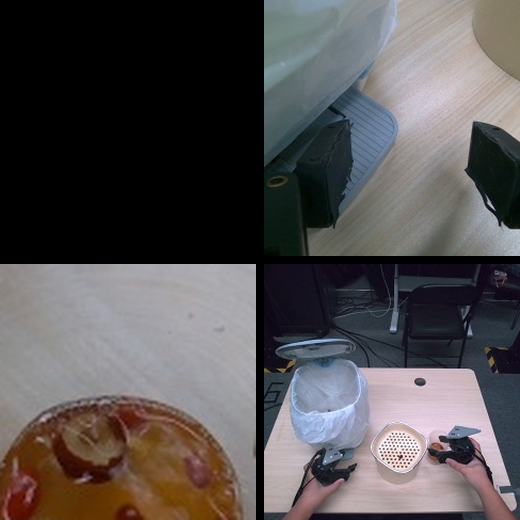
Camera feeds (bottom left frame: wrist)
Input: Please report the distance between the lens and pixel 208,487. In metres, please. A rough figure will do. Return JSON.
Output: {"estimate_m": 0.12}
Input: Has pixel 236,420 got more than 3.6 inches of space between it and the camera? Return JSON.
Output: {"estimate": true}
